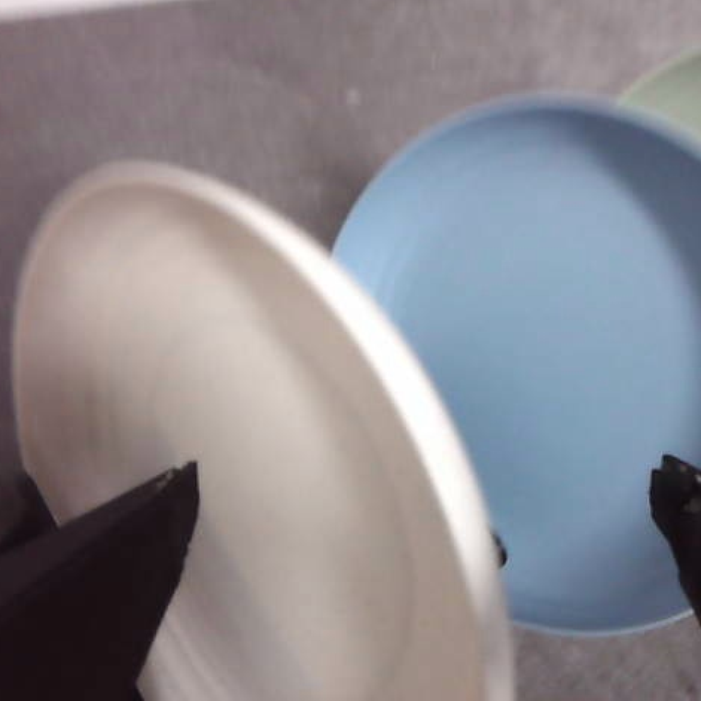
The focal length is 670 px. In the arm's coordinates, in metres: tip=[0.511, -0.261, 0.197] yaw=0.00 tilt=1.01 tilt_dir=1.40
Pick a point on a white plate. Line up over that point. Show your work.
White plate: pixel (188, 329)
Spot straight below the gripper: (422, 491)
Gap right in the image ≈ -0.060 m
Gap up in the image ≈ 0.067 m
Image right, in the arm's axes = (cos(yaw), sin(yaw)) = (cos(0.00), sin(0.00)) = (1.000, 0.000)
Image up, in the arm's axes = (-sin(yaw), cos(yaw)) = (0.000, 1.000)
Move = gap right × image right + gap up × image up = -0.060 × (1.000, 0.000) + 0.067 × (0.000, 1.000) = (-0.060, 0.067) m
Goal = tip + move = (0.511, -0.261) + (-0.060, 0.067) = (0.451, -0.194) m
Length of the move = √((-0.060)² + 0.067²) = 0.090 m
Lined up already (within 0.02 m)? 0.090 ≥ 0.02, so no
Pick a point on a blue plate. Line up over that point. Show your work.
Blue plate: pixel (605, 305)
Spot straight below the gripper: (422, 491)
Gap right in the image ≈ 0.084 m
Gap up in the image ≈ 0.106 m
Image right, in the arm's axes = (cos(yaw), sin(yaw)) = (cos(0.00), sin(0.00)) = (1.000, 0.000)
Image up, in the arm's axes = (-sin(yaw), cos(yaw)) = (0.000, 1.000)
Move = gap right × image right + gap up × image up = 0.084 × (1.000, 0.000) + 0.106 × (0.000, 1.000) = (0.084, 0.106) m
Goal = tip + move = (0.511, -0.261) + (0.084, 0.106) = (0.595, -0.155) m
Length of the move = √(0.084² + 0.106²) = 0.135 m
Lined up already (within 0.02 m)? 0.135 ≥ 0.02, so no
